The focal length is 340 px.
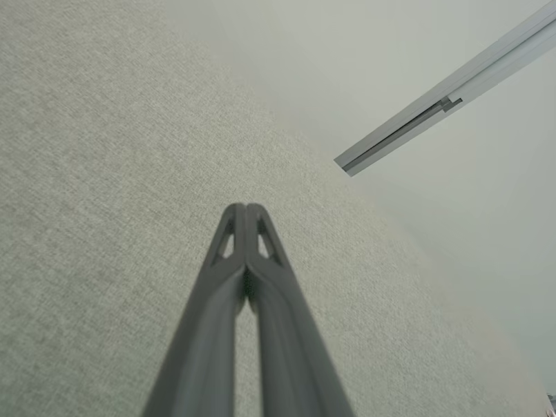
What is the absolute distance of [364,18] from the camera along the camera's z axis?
0.575 m

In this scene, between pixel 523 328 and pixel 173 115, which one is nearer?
pixel 173 115

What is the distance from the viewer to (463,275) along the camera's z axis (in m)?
0.882

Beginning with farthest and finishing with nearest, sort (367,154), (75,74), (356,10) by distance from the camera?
(367,154) → (356,10) → (75,74)

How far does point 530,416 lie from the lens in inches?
16.74

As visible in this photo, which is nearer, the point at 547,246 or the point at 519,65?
the point at 519,65

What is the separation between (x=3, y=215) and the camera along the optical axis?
132mm

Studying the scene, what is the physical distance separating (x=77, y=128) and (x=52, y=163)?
0.030m

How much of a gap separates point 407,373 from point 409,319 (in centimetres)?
5.8

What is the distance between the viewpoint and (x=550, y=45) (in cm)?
55.9

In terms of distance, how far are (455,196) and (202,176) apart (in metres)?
0.695

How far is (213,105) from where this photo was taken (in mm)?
288

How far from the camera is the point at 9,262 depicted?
0.414 ft

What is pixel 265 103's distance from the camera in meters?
0.383

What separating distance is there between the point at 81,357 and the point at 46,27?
20.3cm

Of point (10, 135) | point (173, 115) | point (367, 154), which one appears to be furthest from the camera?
point (367, 154)

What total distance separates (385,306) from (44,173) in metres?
0.277

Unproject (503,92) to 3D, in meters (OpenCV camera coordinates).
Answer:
(0.410, -0.212, 0.621)

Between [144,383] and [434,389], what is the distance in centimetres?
25.2

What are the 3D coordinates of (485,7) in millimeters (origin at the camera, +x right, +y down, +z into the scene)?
(335, -326, 540)

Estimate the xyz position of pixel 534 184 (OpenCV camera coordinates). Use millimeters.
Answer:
(523, -49, 710)

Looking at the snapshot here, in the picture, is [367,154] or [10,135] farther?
[367,154]

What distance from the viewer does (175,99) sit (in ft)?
0.831
